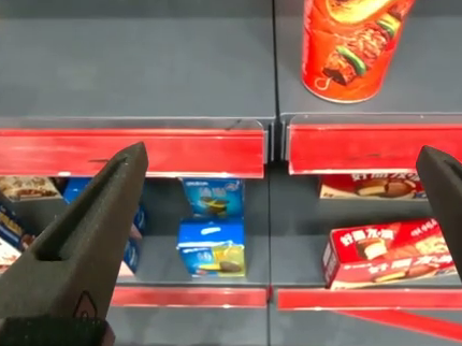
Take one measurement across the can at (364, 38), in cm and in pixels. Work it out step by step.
Actual span ≈ 6.1 cm
Edges: (303, 38), (399, 38)
Span in pixels = 399 - 303 = 96 px
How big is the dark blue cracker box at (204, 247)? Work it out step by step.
Actual span ≈ 8.9 cm
Edges: (177, 248), (243, 247)
Span in pixels = √((243 - 177)² + (248 - 247)²) = 66 px
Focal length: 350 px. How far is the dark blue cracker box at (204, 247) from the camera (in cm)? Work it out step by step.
Depth = focal length × actual span / span in pixels = 350 × 8.9 / 66 = 47.2 cm
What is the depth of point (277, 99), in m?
0.273
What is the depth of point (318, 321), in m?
0.567
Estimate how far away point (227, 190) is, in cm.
50.5
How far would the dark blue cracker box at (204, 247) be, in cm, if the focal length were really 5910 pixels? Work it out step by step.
Depth = focal length × actual span / span in pixels = 5910 × 8.9 / 66 = 797.0 cm
